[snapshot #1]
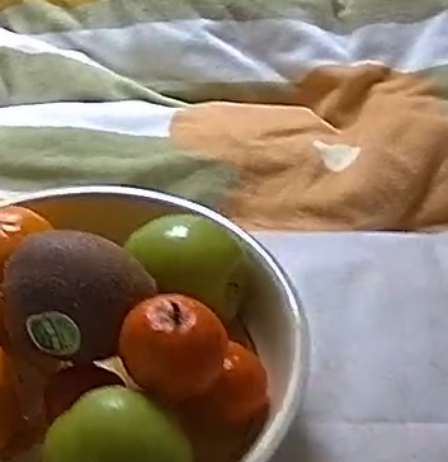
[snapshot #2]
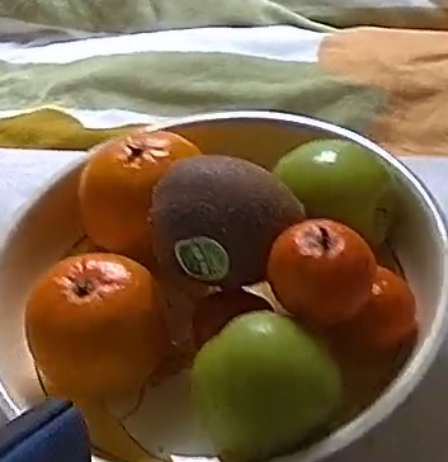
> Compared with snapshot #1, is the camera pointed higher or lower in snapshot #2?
lower
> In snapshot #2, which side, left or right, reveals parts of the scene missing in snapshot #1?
left
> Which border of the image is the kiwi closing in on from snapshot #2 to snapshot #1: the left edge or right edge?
left edge
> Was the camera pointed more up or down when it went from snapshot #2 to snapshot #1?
up
